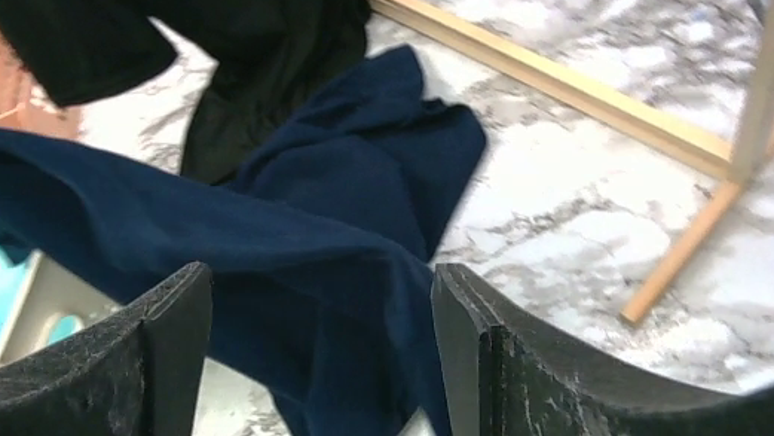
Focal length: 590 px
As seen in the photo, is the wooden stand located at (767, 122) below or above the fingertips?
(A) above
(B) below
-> A
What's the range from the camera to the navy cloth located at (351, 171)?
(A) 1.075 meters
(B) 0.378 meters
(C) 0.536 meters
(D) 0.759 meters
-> C
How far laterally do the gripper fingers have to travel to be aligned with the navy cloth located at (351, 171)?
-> right 0.013 meters
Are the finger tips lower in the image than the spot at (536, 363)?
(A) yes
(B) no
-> B
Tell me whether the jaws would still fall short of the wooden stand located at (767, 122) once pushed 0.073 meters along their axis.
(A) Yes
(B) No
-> A
